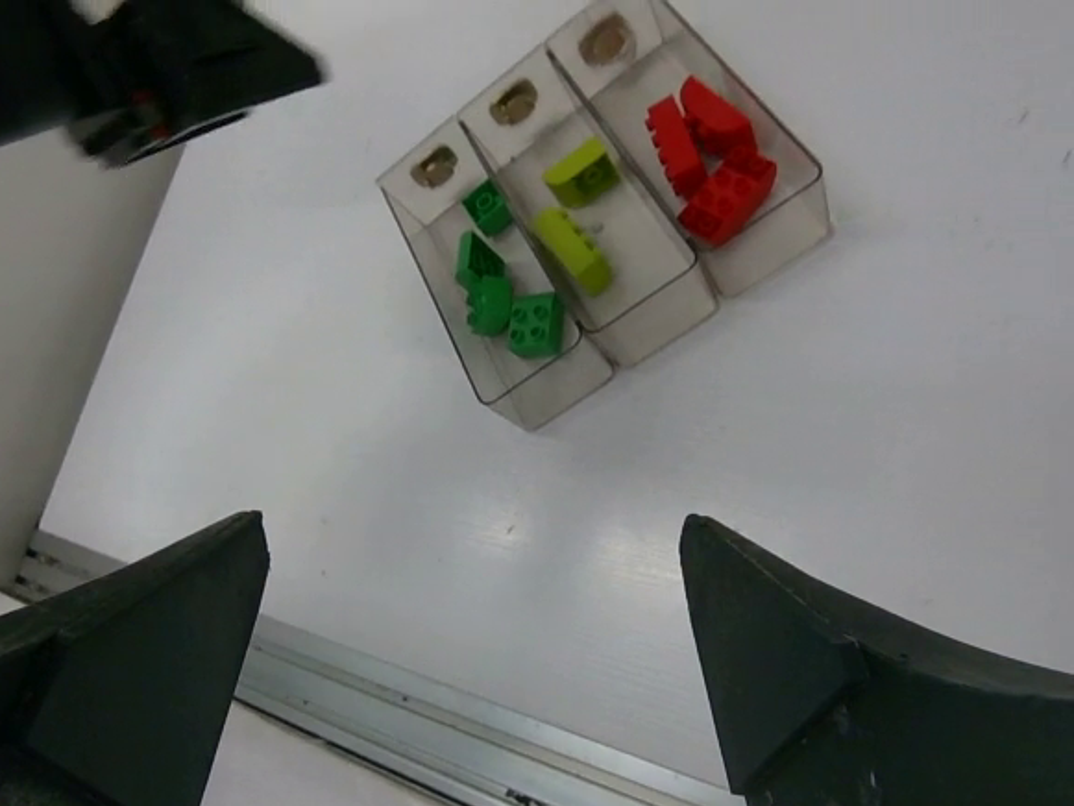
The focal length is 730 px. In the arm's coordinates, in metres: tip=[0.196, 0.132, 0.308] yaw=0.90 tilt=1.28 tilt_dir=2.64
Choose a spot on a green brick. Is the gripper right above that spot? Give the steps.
Green brick: pixel (538, 315)
Spot straight below the gripper: (765, 645)
Error right in the image ≈ -0.116 m
Error up in the image ≈ 0.220 m
Image right, in the arm's axes = (cos(yaw), sin(yaw)) = (cos(0.90), sin(0.90)) = (0.622, 0.783)
Image up, in the arm's axes = (-sin(yaw), cos(yaw)) = (-0.783, 0.622)
Move = error right × image right + error up × image up = -0.116 × (0.622, 0.783) + 0.220 × (-0.783, 0.622) = (-0.244, 0.046) m
Goal = tip + move = (0.196, 0.132) + (-0.244, 0.046) = (-0.048, 0.178) m
Length of the move = √((-0.244)² + 0.046²) = 0.248 m
Lined up (within 0.02 m)? 0.248 ≥ 0.02, so no
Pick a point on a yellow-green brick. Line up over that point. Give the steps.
Yellow-green brick: pixel (583, 176)
Spot straight below the gripper: (765, 645)
Error right in the image ≈ -0.076 m
Error up in the image ≈ 0.316 m
Image right, in the arm's axes = (cos(yaw), sin(yaw)) = (cos(0.90), sin(0.90)) = (0.622, 0.783)
Image up, in the arm's axes = (-sin(yaw), cos(yaw)) = (-0.783, 0.622)
Move = error right × image right + error up × image up = -0.076 × (0.622, 0.783) + 0.316 × (-0.783, 0.622) = (-0.295, 0.137) m
Goal = tip + move = (0.196, 0.132) + (-0.295, 0.137) = (-0.099, 0.269) m
Length of the move = √((-0.295)² + 0.137²) = 0.325 m
Lined up already (within 0.02 m)? 0.325 ≥ 0.02, so no
